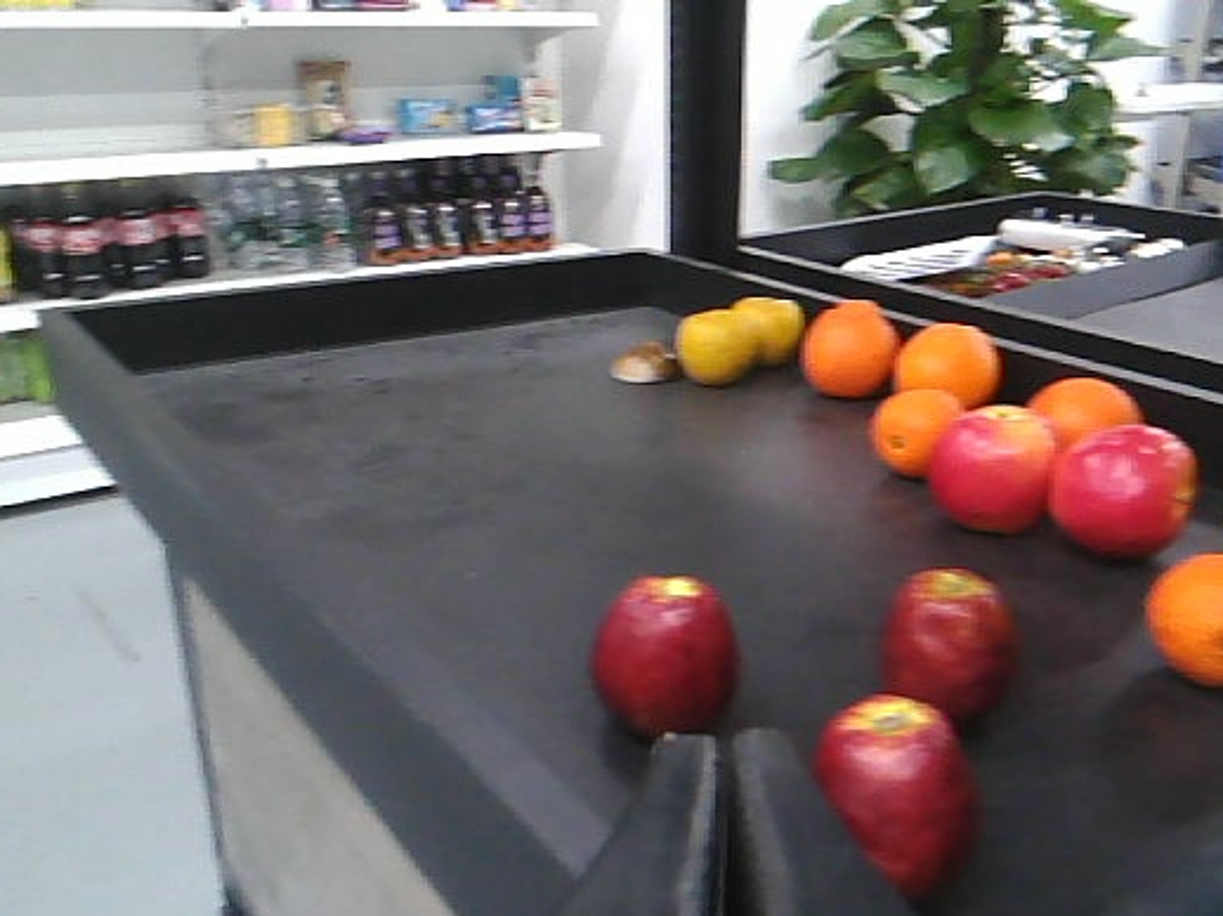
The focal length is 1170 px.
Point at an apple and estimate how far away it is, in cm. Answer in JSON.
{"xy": [666, 648], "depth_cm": 57.6}
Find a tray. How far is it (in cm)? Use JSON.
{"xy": [404, 473], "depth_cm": 96.3}
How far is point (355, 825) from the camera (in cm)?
88.1
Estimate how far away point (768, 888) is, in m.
0.09
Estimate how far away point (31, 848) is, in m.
1.56
